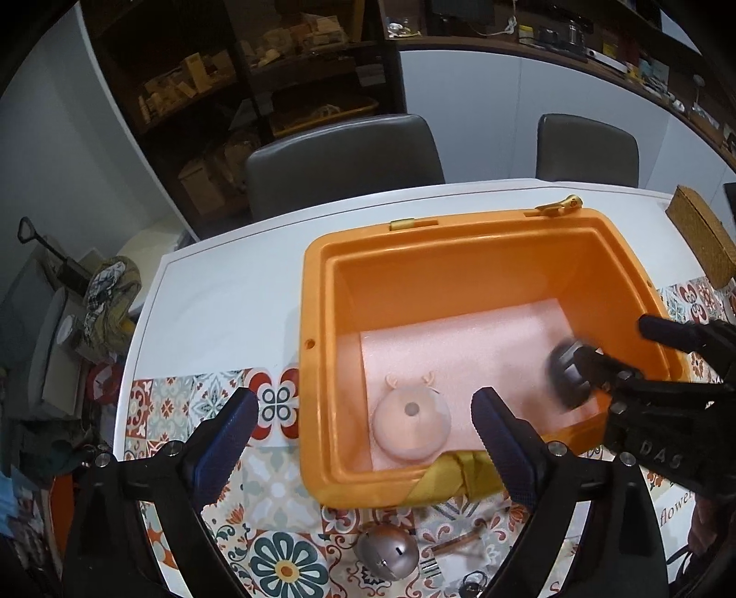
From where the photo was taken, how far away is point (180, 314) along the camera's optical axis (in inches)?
16.27

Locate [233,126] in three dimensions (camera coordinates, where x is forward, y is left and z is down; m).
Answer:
(1.039, 0.631, -0.900)

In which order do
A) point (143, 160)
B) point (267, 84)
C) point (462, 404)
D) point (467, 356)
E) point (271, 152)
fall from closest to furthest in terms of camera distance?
point (462, 404)
point (467, 356)
point (271, 152)
point (143, 160)
point (267, 84)

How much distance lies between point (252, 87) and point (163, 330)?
3.755ft

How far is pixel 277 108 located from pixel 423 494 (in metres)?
1.291

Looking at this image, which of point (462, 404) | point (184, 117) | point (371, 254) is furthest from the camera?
point (184, 117)

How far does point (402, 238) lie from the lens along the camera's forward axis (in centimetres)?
21.9

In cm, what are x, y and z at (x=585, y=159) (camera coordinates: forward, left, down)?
(41.8, -49.7, -34.5)

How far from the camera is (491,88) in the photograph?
0.591 meters

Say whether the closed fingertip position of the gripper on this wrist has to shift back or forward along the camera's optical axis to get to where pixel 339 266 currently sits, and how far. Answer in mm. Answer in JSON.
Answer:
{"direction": "forward", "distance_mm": 101}

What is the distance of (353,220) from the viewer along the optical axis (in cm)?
45.6

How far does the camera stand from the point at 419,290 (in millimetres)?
269

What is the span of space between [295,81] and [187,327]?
3.782ft

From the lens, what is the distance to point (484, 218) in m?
0.211

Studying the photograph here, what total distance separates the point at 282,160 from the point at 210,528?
59.4 centimetres

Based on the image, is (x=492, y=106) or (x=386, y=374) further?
(x=492, y=106)

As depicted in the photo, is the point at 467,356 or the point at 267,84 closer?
the point at 467,356

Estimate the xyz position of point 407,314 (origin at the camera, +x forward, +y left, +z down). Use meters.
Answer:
(0.302, -0.046, 0.002)

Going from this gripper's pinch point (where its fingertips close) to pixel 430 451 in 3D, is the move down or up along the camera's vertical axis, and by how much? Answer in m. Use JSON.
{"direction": "down", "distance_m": 0.089}

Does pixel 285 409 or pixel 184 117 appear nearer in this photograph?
pixel 285 409

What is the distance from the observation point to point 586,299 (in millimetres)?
242

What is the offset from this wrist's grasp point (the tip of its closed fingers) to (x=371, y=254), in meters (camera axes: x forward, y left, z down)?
(0.095, -0.006, -0.082)

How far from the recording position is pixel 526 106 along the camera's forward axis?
24.91 inches

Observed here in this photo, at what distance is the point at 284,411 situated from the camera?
0.992 feet

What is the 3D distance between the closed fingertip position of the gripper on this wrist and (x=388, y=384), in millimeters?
165

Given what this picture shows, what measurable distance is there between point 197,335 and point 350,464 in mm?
338

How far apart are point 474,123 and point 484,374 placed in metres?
0.814
